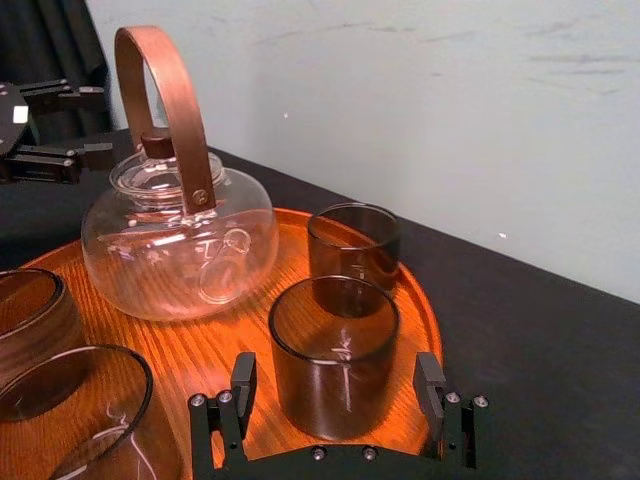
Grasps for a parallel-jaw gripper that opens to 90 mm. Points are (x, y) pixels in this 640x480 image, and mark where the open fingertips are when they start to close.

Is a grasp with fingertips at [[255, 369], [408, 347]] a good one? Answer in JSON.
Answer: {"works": true}

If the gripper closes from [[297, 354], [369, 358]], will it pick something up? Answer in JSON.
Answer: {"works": false, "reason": "too_narrow"}

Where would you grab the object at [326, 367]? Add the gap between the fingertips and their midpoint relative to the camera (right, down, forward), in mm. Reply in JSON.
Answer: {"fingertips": [[253, 354], [415, 354]], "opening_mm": 88, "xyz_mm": [6, 59, 212]}

